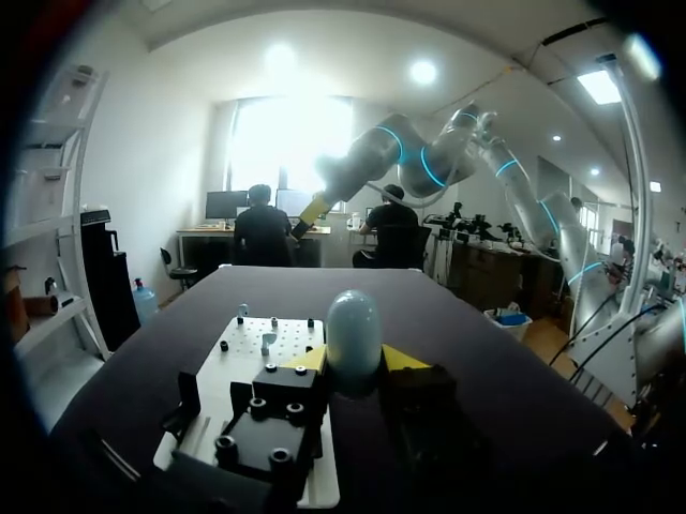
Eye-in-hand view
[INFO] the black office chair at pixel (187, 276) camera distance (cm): 145
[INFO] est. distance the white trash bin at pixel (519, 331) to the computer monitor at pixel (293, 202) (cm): 223
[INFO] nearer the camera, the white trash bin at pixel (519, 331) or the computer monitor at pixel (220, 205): white trash bin
